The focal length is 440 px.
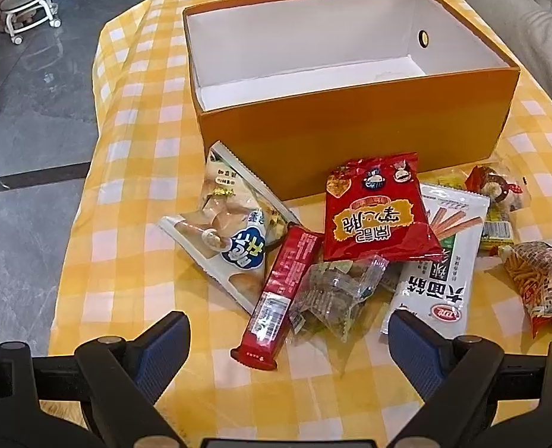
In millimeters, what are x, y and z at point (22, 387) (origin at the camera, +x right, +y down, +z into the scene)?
(-49, 32, 71)

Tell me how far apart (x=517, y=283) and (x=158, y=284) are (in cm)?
30.4

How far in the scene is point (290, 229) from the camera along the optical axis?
364mm

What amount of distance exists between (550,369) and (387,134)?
1.051 feet

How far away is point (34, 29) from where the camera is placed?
1687 millimetres

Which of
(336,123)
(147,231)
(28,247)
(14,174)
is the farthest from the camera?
(14,174)

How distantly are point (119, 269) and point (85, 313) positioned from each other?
0.051 meters

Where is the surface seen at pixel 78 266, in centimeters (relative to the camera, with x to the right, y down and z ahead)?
(-18.2, 4.0, 38.0)

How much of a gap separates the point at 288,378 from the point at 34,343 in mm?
679

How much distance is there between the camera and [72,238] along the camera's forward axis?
39.9 centimetres

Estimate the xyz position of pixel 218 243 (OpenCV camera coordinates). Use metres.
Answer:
(-0.041, 0.014, 0.317)

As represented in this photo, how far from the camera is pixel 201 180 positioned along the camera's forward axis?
1.440ft

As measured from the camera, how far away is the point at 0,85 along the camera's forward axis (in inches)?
55.39

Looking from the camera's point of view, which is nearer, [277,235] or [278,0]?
[277,235]

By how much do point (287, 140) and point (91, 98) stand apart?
112.4 centimetres

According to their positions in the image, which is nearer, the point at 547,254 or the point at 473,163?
the point at 547,254

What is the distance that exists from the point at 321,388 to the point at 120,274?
197 mm

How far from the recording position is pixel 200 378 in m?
0.312

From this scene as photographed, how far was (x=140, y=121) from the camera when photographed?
50.0 cm

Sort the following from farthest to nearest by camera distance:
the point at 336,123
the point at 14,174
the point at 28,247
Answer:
the point at 14,174, the point at 28,247, the point at 336,123

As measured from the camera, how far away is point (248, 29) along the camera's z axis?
19.01 inches

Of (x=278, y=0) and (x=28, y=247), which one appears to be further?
(x=28, y=247)

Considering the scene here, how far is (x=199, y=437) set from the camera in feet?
0.931
